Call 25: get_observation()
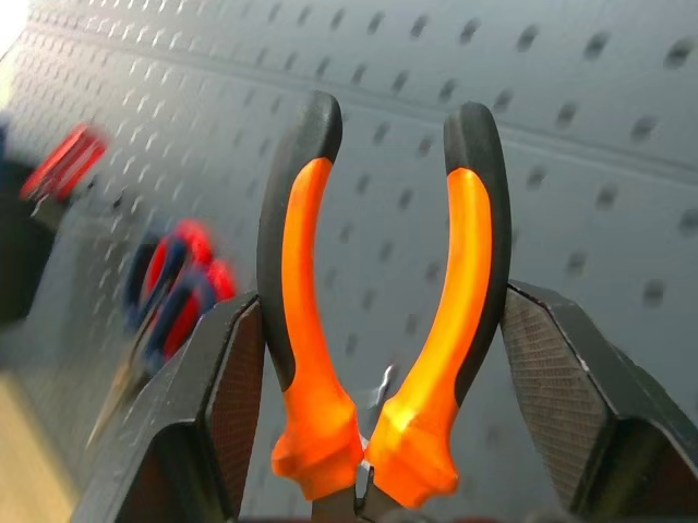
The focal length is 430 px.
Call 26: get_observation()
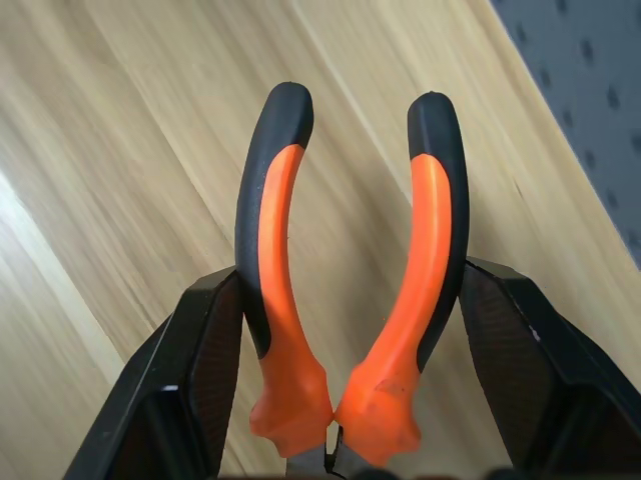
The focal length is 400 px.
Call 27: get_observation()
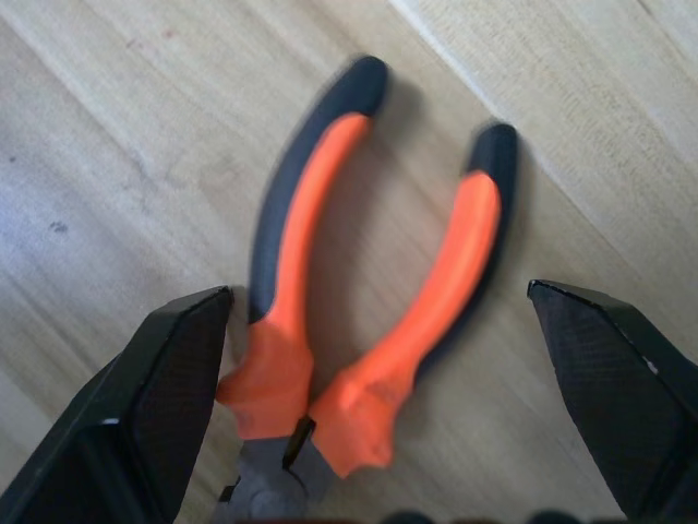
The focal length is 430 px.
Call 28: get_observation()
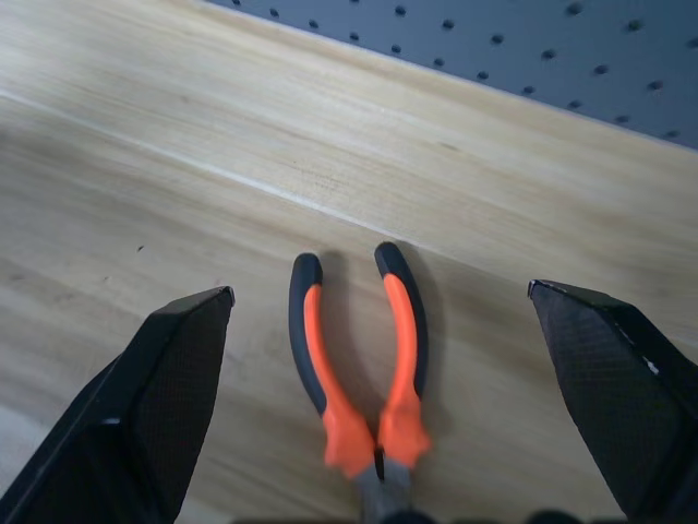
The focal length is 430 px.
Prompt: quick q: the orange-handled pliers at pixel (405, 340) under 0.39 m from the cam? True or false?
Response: True.

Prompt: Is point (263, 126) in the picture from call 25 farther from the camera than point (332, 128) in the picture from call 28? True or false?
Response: True.

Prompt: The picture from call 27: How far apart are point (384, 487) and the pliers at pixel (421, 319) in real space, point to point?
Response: Approximately 0.046 m.

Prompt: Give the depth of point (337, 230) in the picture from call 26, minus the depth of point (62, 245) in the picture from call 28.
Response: -0.028 m.

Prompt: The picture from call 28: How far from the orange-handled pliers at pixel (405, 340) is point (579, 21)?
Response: Approximately 0.163 m.

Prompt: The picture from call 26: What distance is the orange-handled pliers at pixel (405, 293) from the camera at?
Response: Approximately 0.091 m.

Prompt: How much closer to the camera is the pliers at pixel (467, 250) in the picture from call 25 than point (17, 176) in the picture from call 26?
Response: 0.065 m.

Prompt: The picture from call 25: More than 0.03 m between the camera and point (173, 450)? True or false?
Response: True.

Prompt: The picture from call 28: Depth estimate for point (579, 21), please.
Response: Approximately 0.189 m.

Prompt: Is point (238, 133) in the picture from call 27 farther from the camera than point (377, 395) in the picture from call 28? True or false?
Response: False.

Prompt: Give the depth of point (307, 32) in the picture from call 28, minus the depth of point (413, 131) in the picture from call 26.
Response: 0.154 m.

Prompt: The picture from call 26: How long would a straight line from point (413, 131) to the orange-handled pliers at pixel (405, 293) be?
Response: Approximately 0.040 m.

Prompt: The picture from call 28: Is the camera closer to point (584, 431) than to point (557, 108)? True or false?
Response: True.

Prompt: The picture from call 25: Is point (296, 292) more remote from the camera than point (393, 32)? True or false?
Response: False.

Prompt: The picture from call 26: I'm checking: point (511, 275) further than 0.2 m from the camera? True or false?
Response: False.

